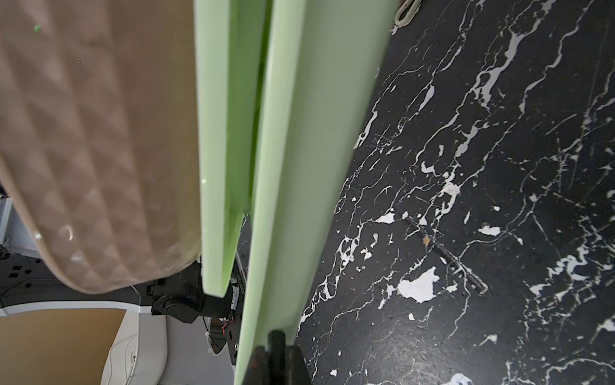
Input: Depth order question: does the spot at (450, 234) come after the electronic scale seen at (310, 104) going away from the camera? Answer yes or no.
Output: Yes
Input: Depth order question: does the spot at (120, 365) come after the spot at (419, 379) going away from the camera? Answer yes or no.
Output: Yes
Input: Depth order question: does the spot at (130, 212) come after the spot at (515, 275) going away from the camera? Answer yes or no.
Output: No
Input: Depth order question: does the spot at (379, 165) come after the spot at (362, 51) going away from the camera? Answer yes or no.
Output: Yes
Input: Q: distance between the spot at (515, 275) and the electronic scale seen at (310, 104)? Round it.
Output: About 24 cm
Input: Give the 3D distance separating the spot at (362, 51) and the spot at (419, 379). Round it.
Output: About 28 cm
